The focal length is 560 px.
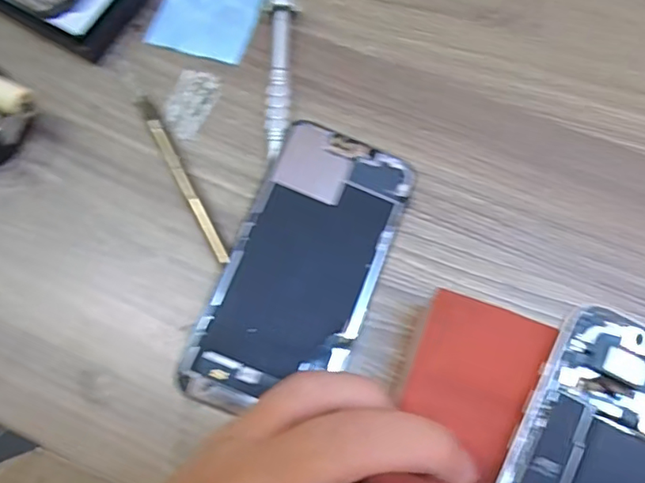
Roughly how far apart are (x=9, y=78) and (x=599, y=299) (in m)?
0.318

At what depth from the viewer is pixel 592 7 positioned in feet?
1.024

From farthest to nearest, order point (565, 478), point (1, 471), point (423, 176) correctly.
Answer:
1. point (1, 471)
2. point (423, 176)
3. point (565, 478)

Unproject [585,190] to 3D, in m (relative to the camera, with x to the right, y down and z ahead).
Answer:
(0.131, -0.026, 0.280)

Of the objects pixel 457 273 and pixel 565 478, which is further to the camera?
pixel 457 273

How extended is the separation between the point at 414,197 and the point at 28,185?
0.194m

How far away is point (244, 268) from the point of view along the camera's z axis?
0.865 feet

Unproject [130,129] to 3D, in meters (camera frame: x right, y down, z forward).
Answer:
(-0.100, -0.058, 0.293)

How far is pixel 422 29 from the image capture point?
0.309 meters

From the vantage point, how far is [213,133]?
0.294m

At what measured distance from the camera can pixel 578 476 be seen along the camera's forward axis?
20.1 centimetres

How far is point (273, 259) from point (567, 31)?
0.205 metres

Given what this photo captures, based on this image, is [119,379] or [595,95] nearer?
[119,379]

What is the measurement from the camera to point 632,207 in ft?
0.909

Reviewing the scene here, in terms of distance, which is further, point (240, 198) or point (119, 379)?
point (240, 198)

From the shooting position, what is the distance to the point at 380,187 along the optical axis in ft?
0.917

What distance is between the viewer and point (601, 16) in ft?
1.018

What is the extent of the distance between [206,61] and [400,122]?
0.360 feet

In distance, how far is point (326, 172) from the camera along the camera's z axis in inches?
10.94

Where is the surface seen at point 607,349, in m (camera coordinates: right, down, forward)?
(0.107, 0.041, 0.212)

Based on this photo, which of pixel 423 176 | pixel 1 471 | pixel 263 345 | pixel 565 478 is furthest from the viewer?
pixel 1 471

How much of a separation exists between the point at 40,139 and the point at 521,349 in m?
0.253

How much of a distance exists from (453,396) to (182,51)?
0.225 metres
